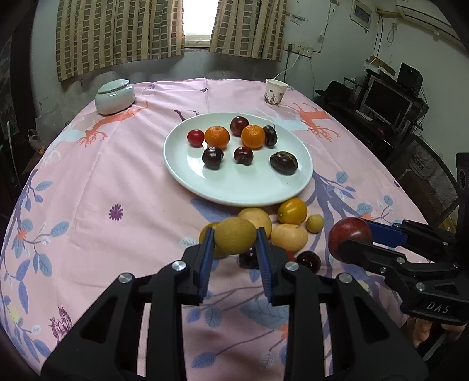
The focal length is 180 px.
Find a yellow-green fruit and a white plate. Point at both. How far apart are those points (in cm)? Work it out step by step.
Yellow-green fruit: pixel (235, 235), depth ~ 11.0 cm
White plate: pixel (229, 188), depth ~ 26.5 cm
Gap across the image ~ 3.0 cm
Depth gap = 26.5 - 11.0 = 15.5 cm
Total distance = sqrt(gap across the image**2 + depth gap**2) = sqrt(3.0**2 + 15.5**2) = 15.8 cm
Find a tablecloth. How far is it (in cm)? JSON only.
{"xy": [117, 182], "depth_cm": 24.9}
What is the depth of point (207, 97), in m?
0.525
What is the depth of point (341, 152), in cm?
38.4
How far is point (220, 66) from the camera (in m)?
1.009
